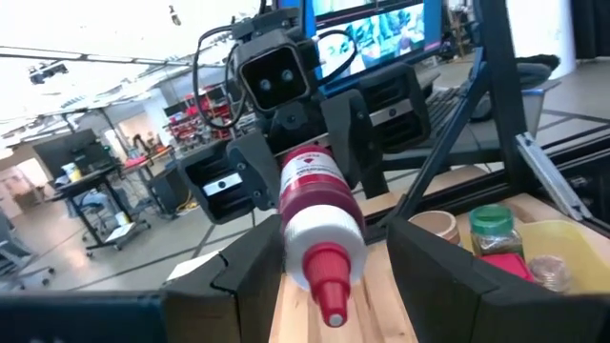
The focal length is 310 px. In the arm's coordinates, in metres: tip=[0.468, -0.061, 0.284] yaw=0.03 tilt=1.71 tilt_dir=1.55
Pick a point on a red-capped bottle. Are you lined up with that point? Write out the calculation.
Red-capped bottle: pixel (322, 218)
Where the gripper would land, going straight down: (336, 228)
Error right in the picture: about -0.003 m
Error up in the picture: about -0.007 m (measured in the arm's xy plane; from this camera angle, the point appears above the landing spot)
Picture right, in the arm's axes = (cos(yaw), sin(yaw)) = (cos(0.03), sin(0.03)) = (1.000, 0.030)
Picture up, in the arm's axes = (-sin(yaw), cos(yaw)) = (-0.030, 1.000)
Move = error right * picture right + error up * picture up = -0.003 * (1.000, 0.030) + (-0.007) * (-0.030, 1.000) = (-0.003, -0.007) m
New position = tip + move = (0.468, -0.061) + (-0.003, -0.007) = (0.465, -0.068) m
Distance to move = sqrt((-0.003)^2 + (-0.007)^2) = 0.008 m
Lined up (within 0.02 m)? 0.008 < 0.02, so yes
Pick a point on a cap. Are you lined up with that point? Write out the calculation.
Cap: pixel (327, 266)
Where the gripper would land, going straight down: (336, 228)
Error right in the picture: about -0.006 m
Error up in the picture: about -0.018 m
Picture right, in the arm's axes = (cos(yaw), sin(yaw)) = (cos(0.03), sin(0.03)) = (1.000, 0.030)
Picture up, in the arm's axes = (-sin(yaw), cos(yaw)) = (-0.030, 1.000)
Move = error right * picture right + error up * picture up = -0.006 * (1.000, 0.030) + (-0.018) * (-0.030, 1.000) = (-0.005, -0.018) m
New position = tip + move = (0.468, -0.061) + (-0.005, -0.018) = (0.463, -0.079) m
Distance to move = sqrt((-0.005)^2 + (-0.018)^2) = 0.019 m
Lined up (within 0.02 m)? 0.019 < 0.02, so yes
